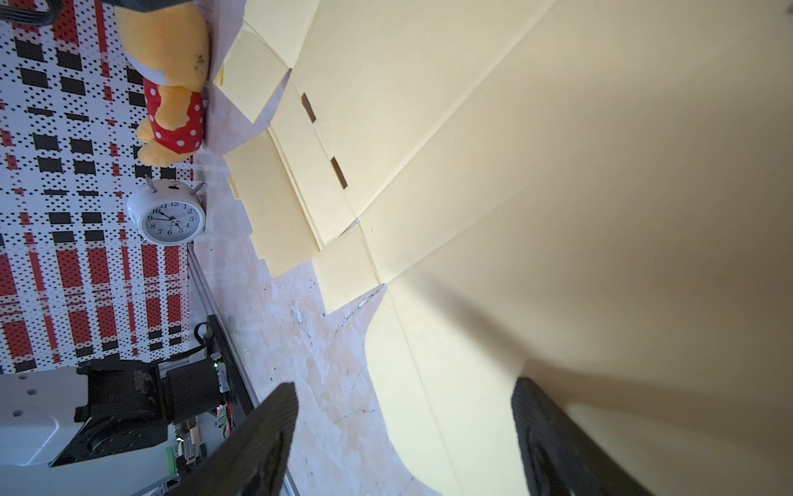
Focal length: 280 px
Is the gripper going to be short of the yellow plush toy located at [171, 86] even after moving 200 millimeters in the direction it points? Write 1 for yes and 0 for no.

1

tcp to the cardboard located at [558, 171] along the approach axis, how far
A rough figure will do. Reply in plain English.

Something like 21 millimeters.

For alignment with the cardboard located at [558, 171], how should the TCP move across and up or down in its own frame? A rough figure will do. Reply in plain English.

Aligning the claw with the cardboard located at [558, 171] in gripper coordinates takes 48 millimeters to the right and 67 millimeters up.

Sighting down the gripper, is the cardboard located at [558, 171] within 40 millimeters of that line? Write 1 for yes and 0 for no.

0

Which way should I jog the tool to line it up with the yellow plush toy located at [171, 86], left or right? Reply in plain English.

Left, judging by the image.

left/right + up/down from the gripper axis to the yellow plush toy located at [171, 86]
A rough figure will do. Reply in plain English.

It's 270 millimeters to the left and 93 millimeters up in the gripper's frame.

